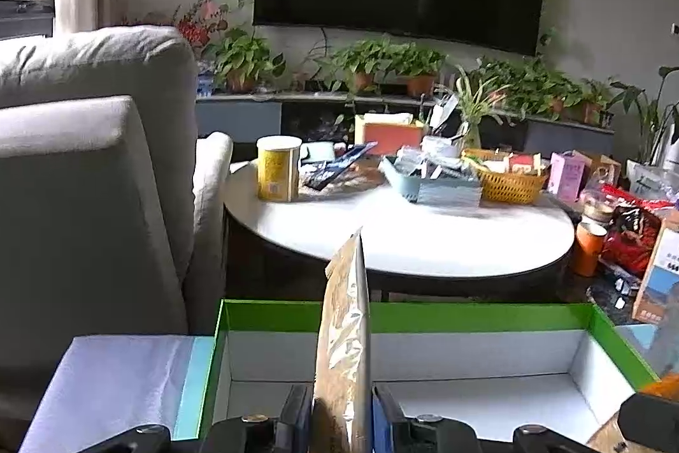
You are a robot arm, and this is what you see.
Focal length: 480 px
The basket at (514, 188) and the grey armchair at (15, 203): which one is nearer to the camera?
The grey armchair.
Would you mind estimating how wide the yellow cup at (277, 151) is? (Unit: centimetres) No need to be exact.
8 cm.
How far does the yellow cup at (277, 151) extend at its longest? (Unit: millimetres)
128 mm.
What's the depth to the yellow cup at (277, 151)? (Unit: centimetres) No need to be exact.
86 cm.
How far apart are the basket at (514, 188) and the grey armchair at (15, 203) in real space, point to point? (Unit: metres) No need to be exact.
0.92 m.
